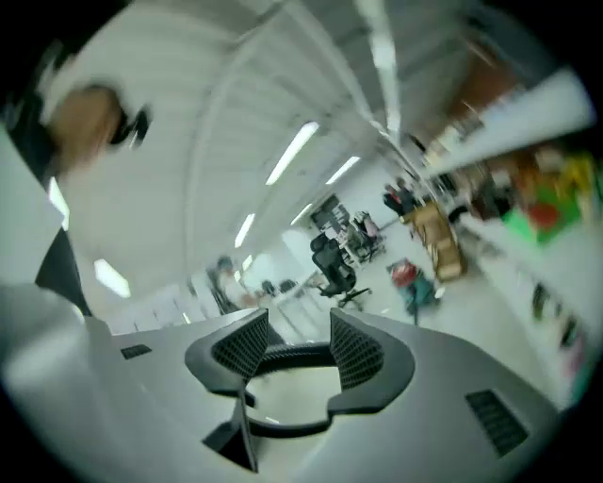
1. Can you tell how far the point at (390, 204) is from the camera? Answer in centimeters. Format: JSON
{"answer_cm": 275.7}
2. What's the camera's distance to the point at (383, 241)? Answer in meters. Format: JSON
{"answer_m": 3.976}
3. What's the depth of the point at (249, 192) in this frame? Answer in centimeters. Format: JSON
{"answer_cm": 313.5}
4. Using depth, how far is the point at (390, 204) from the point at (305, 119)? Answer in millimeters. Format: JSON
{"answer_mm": 2412}
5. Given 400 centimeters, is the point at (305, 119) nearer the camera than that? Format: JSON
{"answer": true}
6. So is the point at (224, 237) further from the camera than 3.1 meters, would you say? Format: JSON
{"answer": true}
